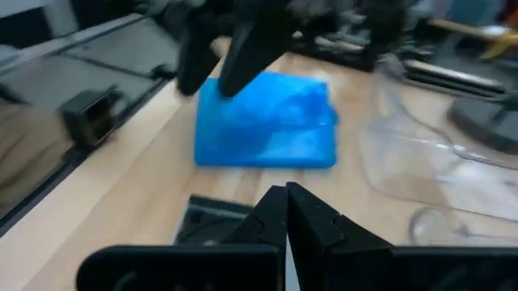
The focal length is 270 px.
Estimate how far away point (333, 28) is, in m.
0.21
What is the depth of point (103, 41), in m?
2.23
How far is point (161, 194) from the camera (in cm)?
26.1
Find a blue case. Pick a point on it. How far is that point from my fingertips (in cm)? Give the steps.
Where the fingertips would meet: at (285, 191), depth ≈ 10.9 cm
Blue case: at (267, 128), depth ≈ 33.5 cm
Forward = object depth - fingertip depth = 33.5 - 10.9 = 22.6 cm
Right of the fingertips ≈ -0.1 cm
Down from the fingertips ≈ -4.1 cm
Total distance = √(forward² + right² + down²) = √(22.6² + (-0.1)² + (-4.1)²) = 23.0 cm
